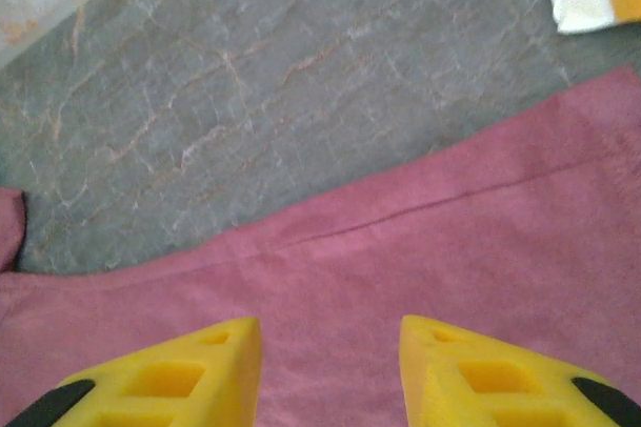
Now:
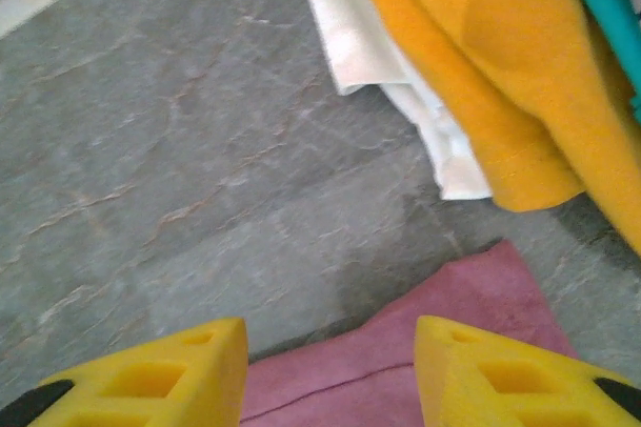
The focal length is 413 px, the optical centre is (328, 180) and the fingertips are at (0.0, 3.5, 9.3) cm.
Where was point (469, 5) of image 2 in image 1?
out of view
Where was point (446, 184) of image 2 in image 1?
[564, 15]
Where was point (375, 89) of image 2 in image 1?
out of view
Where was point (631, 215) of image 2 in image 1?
out of view
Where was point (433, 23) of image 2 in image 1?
out of view
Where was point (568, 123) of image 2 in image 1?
out of view
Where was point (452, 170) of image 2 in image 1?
[572, 1]
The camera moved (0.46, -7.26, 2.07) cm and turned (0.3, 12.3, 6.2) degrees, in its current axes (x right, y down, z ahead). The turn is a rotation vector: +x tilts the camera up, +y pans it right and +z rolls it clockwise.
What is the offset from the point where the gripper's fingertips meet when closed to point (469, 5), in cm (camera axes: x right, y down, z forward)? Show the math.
Same point in image 1: out of view, so can't triangulate
Depth by eye ≈ 10.6 cm
Right of the camera = (x - centre x) * depth / focal length = (469 - 328) * 10.6 / 413 = 3.6 cm
Down from the camera = (y - centre y) * depth / focal length = (5 - 180) * 10.6 / 413 = -4.5 cm
Offset = (right, down, depth) - fingertips = (3.6, -4.5, 10.6) - (0.0, 3.5, 9.3) = (3.6, -8.0, 1.3) cm
Between the fingers? no
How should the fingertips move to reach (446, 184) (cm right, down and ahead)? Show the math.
Same point in image 1: (564, 15)
Lens distortion: small
Without the rotation = (564, 15) rotated by (-0.3, -12.3, -6.2) degrees = (441, 14)
Shift in y = 14 - 184 = -170 px
Pixels from centre = 14 - 180 = -166 px
Depth = (focal length * move down - pixels from centre * move ahead) / shift = (413 * (-7.26) - (-166) * 2.07) / (-170) = (-2998.38 - (-343.62)) / (-170) = -2654.76 / (-170) = 15.6 cm
Right of the camera = (x - centre x) * depth / focal length = (446 - 328) * 15.6 / 413 = 4.5 cm
Down from the camera = (y - centre y) * depth / focal length = (184 - 180) * 15.6 / 413 = 0.2 cm
Offset = (right, down, depth) - fingertips = (4.5, 0.2, 15.6) - (0.0, 3.5, 9.3) = (4.5, -3.3, 6.3) cm
Between the fingers? no
